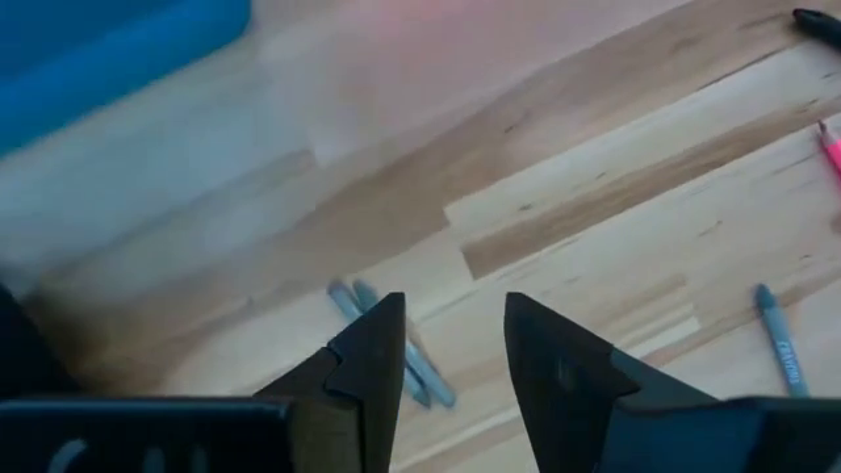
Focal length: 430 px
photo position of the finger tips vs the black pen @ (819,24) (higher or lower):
lower
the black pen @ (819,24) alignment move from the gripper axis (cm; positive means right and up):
(19.5, 8.6)
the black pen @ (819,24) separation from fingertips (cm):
25.9
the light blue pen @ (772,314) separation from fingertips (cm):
24.5
